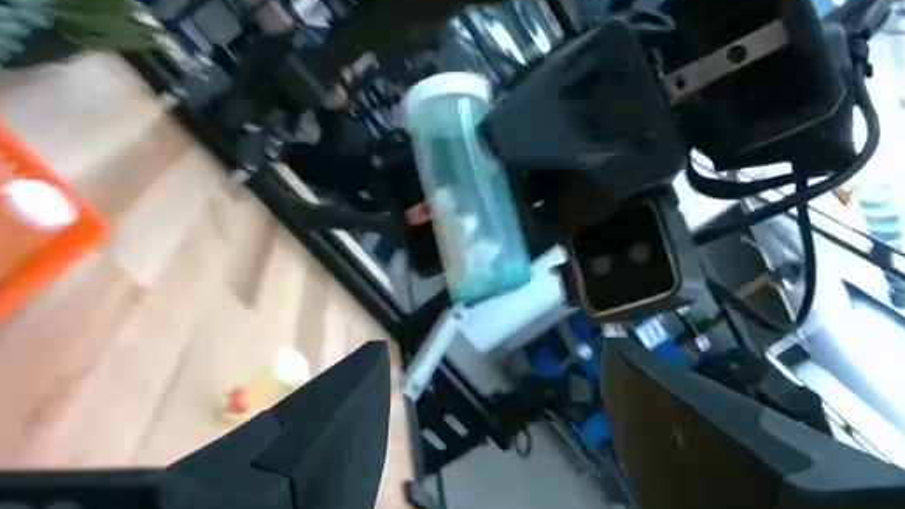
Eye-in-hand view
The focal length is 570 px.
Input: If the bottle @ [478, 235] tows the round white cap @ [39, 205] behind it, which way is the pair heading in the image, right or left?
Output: right
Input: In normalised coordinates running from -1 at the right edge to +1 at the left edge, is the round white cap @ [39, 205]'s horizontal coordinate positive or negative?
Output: positive
